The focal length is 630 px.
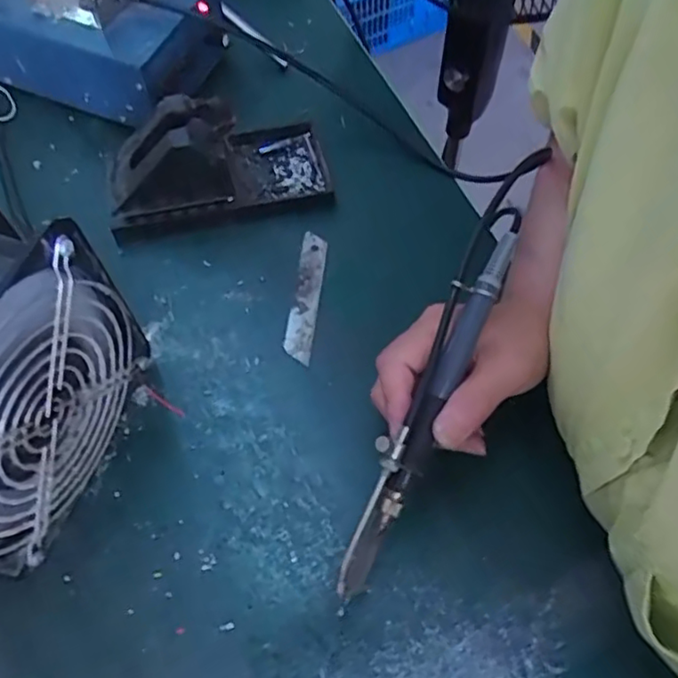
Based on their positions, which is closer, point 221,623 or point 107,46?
point 221,623

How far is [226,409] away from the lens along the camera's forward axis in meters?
0.388

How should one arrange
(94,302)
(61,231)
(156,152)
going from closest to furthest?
(61,231) < (94,302) < (156,152)

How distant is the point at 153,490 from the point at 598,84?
31.9 cm

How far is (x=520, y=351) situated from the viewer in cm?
33.6

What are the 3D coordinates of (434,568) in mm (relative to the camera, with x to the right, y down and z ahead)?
(53, 127, 345)

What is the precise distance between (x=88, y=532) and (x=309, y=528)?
12.4 centimetres

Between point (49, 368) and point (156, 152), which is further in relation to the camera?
point (156, 152)

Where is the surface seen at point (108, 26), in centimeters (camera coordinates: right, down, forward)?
(-16.5, -22.3, 44.7)

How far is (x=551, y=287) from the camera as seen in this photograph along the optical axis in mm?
362

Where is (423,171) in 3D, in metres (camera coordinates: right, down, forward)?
(0.064, -0.127, 0.472)

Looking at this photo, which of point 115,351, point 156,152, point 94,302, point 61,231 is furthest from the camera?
point 156,152

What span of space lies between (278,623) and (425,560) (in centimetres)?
8.6

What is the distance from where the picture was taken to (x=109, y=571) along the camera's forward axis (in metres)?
0.342

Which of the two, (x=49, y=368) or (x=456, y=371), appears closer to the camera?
(x=49, y=368)

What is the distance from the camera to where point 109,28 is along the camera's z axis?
44.5 cm

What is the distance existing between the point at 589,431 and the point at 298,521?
16.5 centimetres

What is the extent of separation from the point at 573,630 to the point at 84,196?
0.421 metres

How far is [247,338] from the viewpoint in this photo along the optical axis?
1.349 feet

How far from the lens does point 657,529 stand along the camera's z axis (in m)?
0.246

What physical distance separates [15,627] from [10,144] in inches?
14.04

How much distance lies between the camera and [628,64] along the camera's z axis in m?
0.267

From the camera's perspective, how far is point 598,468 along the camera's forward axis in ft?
0.990
